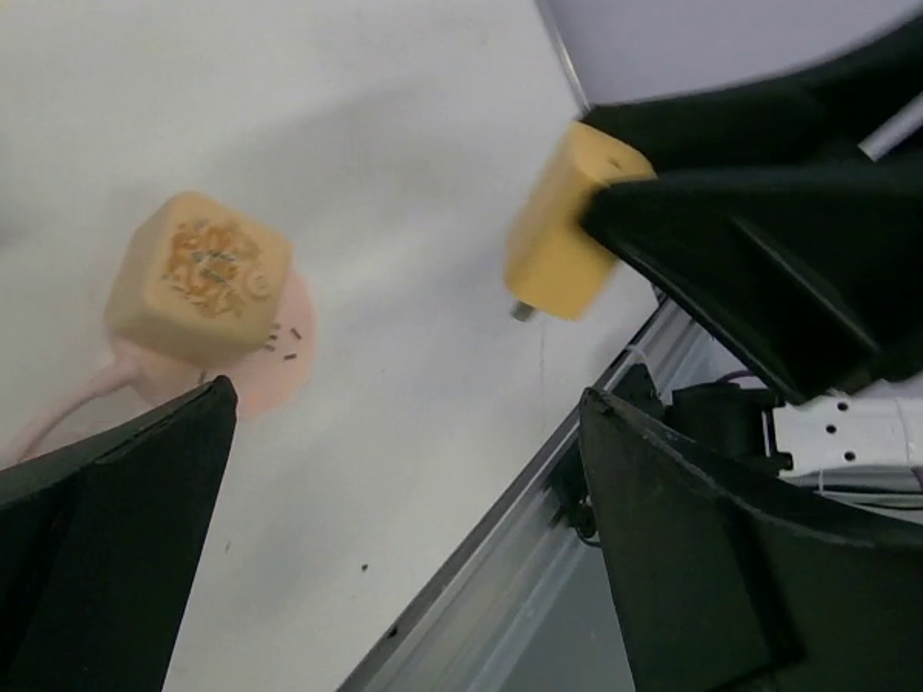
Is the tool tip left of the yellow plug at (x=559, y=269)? yes
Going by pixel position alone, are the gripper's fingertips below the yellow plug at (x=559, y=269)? yes
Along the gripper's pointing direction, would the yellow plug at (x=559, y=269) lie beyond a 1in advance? yes
